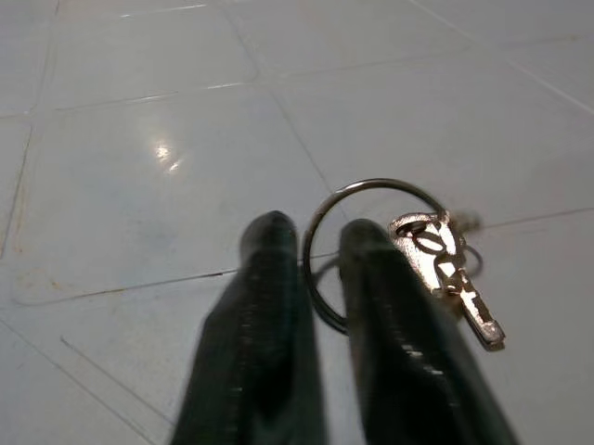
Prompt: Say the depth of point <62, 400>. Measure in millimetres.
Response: ~90 millimetres

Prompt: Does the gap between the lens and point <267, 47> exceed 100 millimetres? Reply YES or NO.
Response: YES

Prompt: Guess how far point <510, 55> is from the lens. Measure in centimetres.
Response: ~19.8 centimetres

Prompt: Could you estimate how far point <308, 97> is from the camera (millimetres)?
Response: ~181 millimetres

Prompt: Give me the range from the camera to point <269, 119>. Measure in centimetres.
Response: ~17.1 centimetres

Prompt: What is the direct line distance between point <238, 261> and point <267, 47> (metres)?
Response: ~0.159 metres

